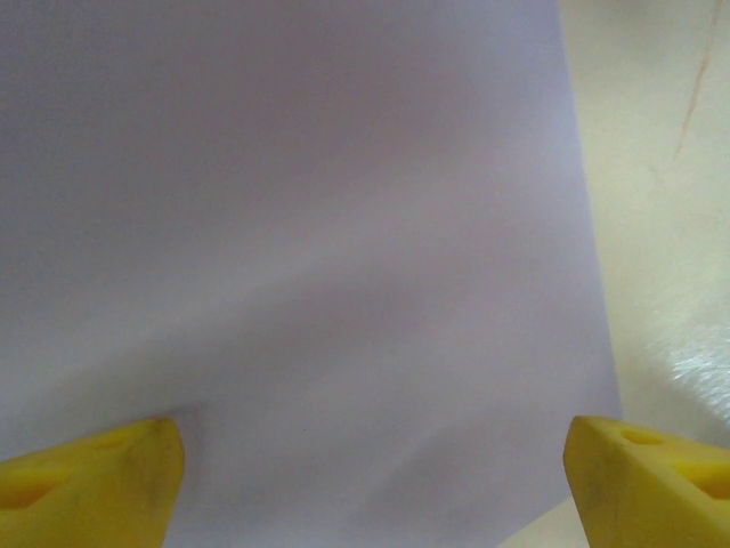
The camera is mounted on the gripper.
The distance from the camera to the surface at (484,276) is 12.5 cm.
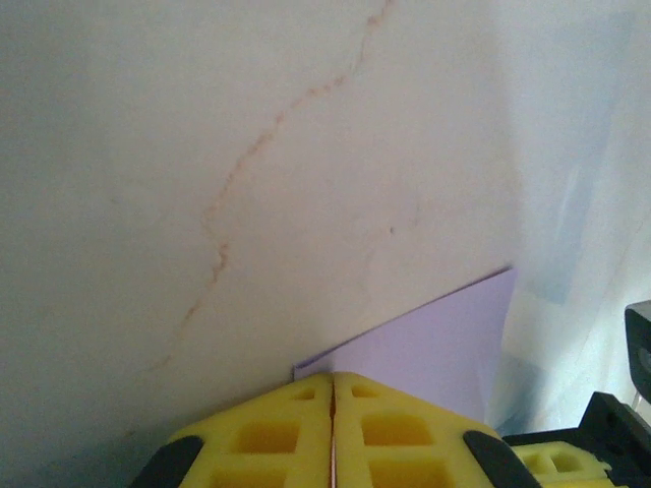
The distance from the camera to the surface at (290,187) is 7.1 cm.
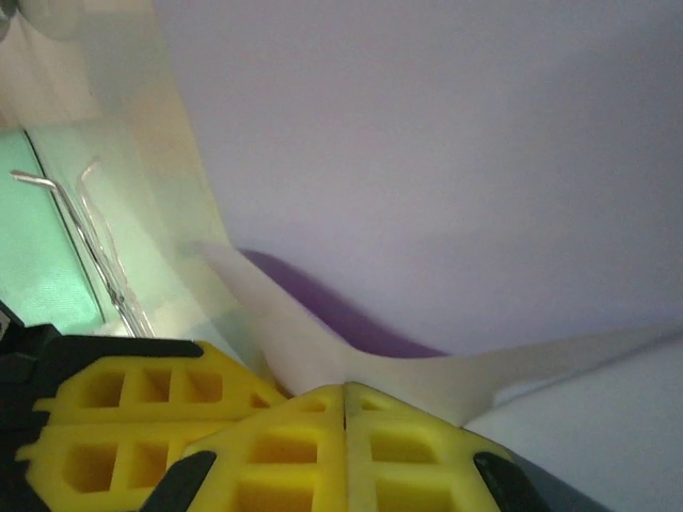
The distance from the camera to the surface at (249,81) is 8.4 cm.
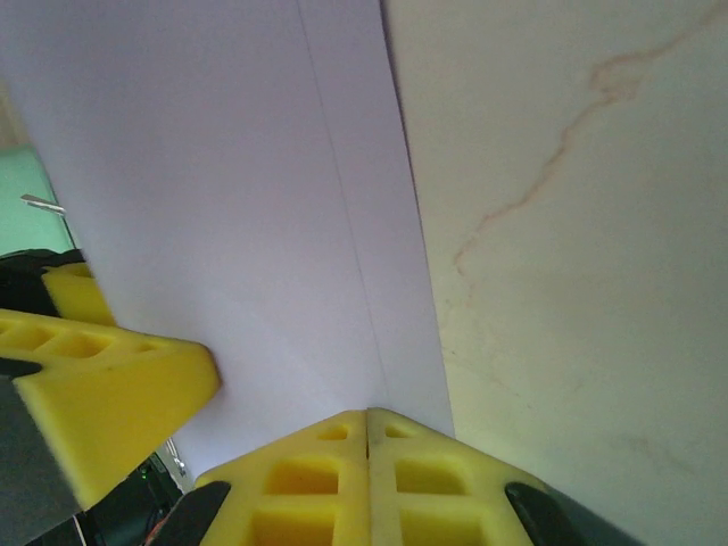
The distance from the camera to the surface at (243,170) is 9.0 cm.
